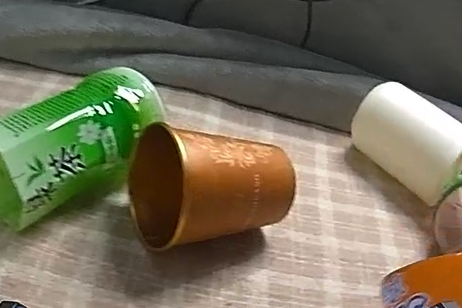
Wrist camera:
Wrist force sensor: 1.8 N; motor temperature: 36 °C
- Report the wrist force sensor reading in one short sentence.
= The wrist force sensor reads 1.8 N.
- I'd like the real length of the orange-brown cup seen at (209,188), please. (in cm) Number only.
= 9.9
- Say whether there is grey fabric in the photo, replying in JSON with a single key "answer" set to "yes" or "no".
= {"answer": "yes"}
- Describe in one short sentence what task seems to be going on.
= The robot may be about to pick up one of the items lying on the checked cloth, though the exact task isn't clear.
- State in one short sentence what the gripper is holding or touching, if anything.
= The gripper does not appear to be holding or touching anything.
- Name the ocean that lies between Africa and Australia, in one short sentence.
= The Indian Ocean lies between Africa and Australia.
